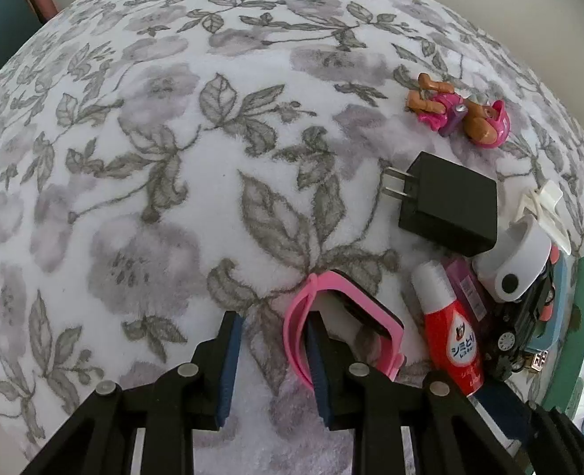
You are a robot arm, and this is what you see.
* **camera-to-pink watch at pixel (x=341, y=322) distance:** 5.0 inches
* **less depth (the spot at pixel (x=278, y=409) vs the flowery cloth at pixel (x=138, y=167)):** The spot at pixel (x=278, y=409)
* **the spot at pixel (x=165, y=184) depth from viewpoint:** 5.5 inches
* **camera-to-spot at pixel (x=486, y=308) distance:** 4.6 inches
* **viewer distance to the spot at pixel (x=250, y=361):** 4.7 inches
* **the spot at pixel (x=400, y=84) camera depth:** 6.7 inches
